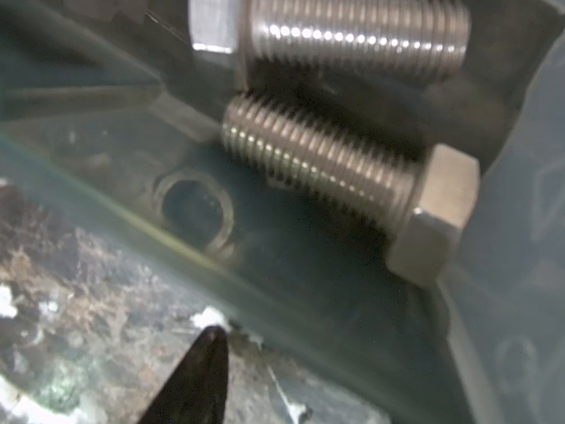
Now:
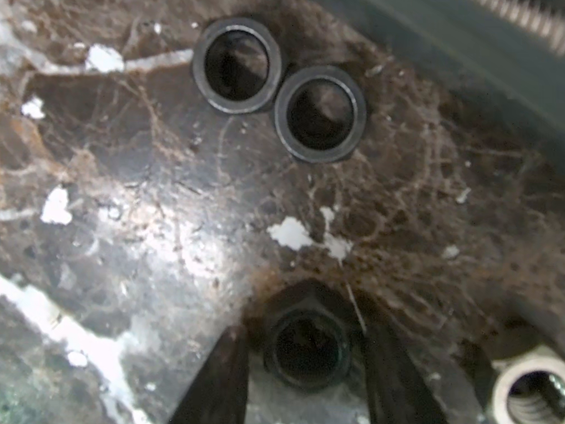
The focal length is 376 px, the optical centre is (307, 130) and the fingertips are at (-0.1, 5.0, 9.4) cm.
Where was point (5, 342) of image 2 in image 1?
out of view
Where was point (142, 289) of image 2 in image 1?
[85, 372]
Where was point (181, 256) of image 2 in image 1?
[115, 343]
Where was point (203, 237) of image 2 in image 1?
[132, 326]
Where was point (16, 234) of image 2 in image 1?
out of view
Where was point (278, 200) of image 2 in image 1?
[196, 293]
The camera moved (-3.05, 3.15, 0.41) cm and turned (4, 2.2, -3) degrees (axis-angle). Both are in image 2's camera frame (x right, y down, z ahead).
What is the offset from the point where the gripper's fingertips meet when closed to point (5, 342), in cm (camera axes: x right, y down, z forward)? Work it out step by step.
Match in image 1: out of view, so can't triangulate
Depth by eye ≈ 10.5 cm
Right of the camera ≈ -8.5 cm
Down from the camera ≈ 5.6 cm
Offset = (right, down, depth) - fingertips = (-8.5, 5.6, 10.5) - (-0.1, 5.0, 9.4) = (-8.4, 0.6, 1.1) cm
Between the fingers? no
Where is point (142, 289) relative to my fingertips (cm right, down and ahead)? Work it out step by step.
Match in image 1: (85, 372)
Lens distortion: small
Corrected for the turn = (85, 372) rotated by (-4, -2.2, 3) degrees = (39, 404)
Disparity in y = 404 - 289 = 115 px
Pixels from centre = 404 - 130 = 274 px
Depth = (focal length * move down - pixels from centre * move ahead) / disparity = (376 * 3.15 - 274 * 0.41) / 115 = (1184.4 - 112.34) / 115 = 1072.06 / 115 = 9.3 cm
Right of the camera ≈ -4.1 cm
Down from the camera ≈ 3.7 cm
Offset = (right, down, depth) - fingertips = (-4.1, 3.7, 9.3) - (-0.1, 5.0, 9.4) = (-4.0, -1.3, -0.1) cm
Between the fingers? maybe
